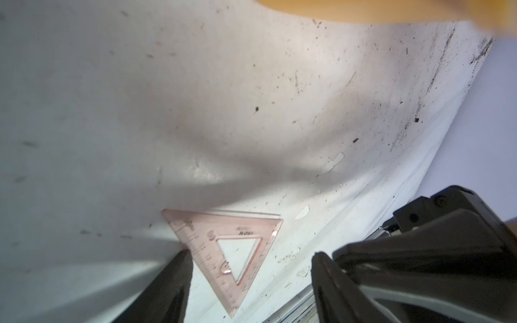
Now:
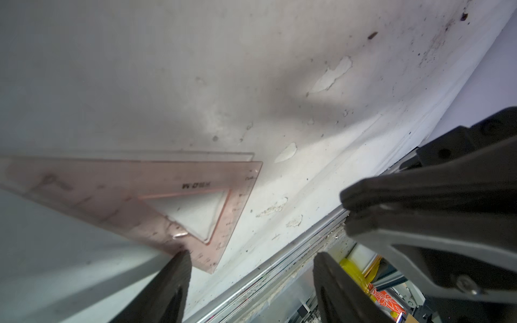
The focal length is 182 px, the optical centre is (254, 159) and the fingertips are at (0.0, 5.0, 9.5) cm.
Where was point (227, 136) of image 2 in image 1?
[272, 202]
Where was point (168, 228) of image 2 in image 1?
[222, 265]
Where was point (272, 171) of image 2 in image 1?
[292, 226]
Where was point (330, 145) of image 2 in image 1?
[331, 207]
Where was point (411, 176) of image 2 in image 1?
[382, 242]
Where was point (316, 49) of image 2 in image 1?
[323, 152]
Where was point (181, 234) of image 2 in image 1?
[227, 271]
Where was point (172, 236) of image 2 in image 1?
[221, 272]
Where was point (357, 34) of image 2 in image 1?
[346, 141]
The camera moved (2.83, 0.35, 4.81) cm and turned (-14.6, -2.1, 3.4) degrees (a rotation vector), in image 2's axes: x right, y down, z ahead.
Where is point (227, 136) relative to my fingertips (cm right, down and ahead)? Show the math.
Same point in image 1: (272, 202)
Lens distortion: small
Corrected for the turn = (272, 202) rotated by (14.6, 2.1, -3.4) degrees = (279, 154)
Disparity in x = 279 - 227 = 52 px
Pixels from centre = 279 - 254 = 25 px
Depth = (focal length × move right - pixels from centre × move ahead) / disparity = (182 × 2.83 - 25 × 4.81) / 52 = (515.06 - 120.25) / 52 = 394.81 / 52 = 7.6 cm
Right of the camera = (x - centre x) × depth / focal length = (227 - 254) × 7.6 / 182 = -1.1 cm
Down from the camera = (y - centre y) × depth / focal length = (136 - 159) × 7.6 / 182 = -1.0 cm
Offset = (right, down, depth) - fingertips = (-1.1, -1.0, 7.6) - (0.0, 5.0, 9.5) = (-1.1, -6.0, -1.9) cm
If I closed now, would that point be between the fingertips? no
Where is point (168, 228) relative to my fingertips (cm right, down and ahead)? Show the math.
Same point in image 1: (222, 265)
Lens distortion: small
Corrected for the turn = (222, 265) rotated by (14.6, 2.1, -3.4) degrees = (236, 211)
Disparity in x = 236 - 168 = 68 px
Pixels from centre = 236 - 254 = -18 px
Depth = (focal length × move right - pixels from centre × move ahead) / disparity = (182 × 2.83 - (-18) × 4.81) / 68 = (515.06 - (-86.58)) / 68 = 601.64 / 68 = 8.8 cm
Right of the camera ≈ -4.2 cm
Down from the camera ≈ 3.1 cm
Offset = (right, down, depth) - fingertips = (-4.2, 3.1, 8.8) - (0.0, 5.0, 9.5) = (-4.2, -1.9, -0.7) cm
If I closed now, would that point be between the fingertips? no
